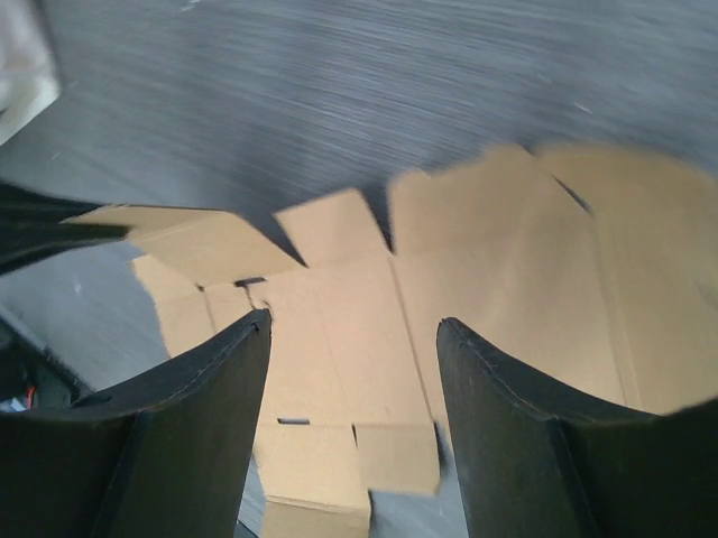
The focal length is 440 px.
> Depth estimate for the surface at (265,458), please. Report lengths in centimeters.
about 33.7 cm
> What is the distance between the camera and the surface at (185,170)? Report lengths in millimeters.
about 326 mm
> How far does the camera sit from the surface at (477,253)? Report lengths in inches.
about 9.0 in
